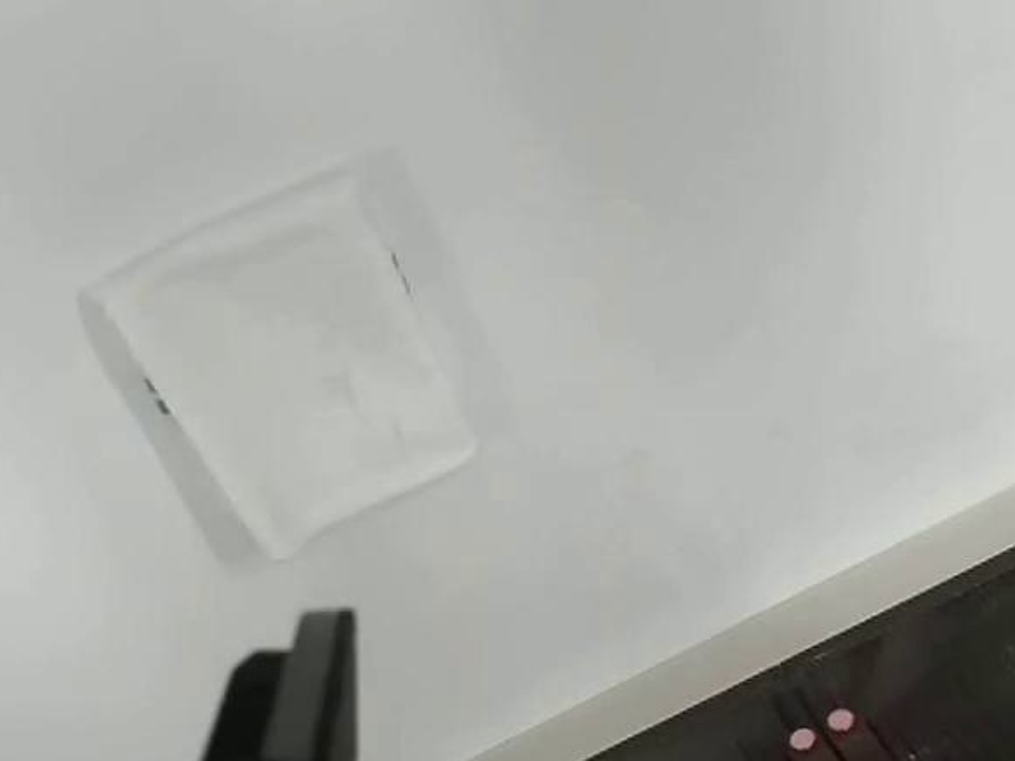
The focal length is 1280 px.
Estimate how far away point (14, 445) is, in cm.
68.5
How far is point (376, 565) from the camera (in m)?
0.748
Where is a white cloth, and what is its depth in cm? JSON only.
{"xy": [263, 317], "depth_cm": 63.5}
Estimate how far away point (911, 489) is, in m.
0.775
